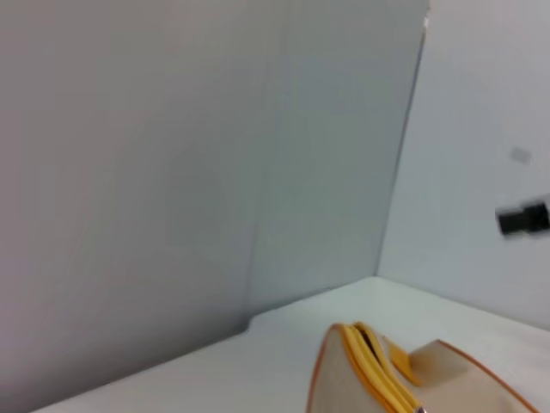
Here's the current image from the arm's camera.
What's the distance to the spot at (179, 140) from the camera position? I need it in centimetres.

About 53.0cm

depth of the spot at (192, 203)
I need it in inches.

About 22.2in

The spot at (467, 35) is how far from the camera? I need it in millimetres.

About 916mm

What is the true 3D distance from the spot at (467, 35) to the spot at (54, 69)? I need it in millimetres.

About 745mm

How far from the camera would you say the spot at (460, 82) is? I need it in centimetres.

About 92.5cm

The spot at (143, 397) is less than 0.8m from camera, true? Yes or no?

Yes

